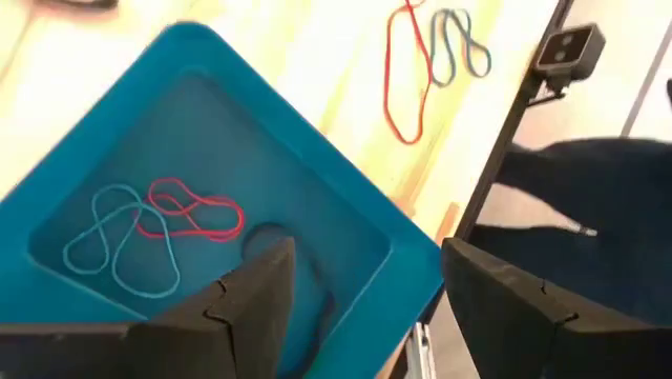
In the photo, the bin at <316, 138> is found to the left of the gripper.
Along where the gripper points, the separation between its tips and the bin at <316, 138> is 12.4 cm.
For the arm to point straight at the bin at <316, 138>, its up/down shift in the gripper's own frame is 1.3 cm up.
